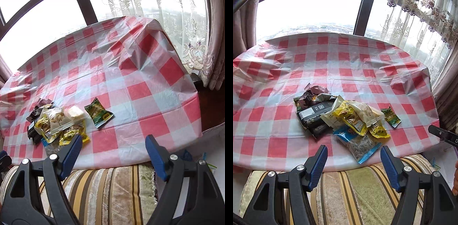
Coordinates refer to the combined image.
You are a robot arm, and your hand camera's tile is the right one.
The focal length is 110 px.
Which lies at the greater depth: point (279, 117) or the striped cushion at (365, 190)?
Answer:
point (279, 117)
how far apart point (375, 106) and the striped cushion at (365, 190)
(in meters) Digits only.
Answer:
0.27
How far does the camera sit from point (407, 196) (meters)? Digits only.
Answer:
0.04
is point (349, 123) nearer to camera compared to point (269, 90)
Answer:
yes
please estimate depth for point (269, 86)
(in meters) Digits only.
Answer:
0.36
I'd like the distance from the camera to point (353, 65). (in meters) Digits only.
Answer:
0.49
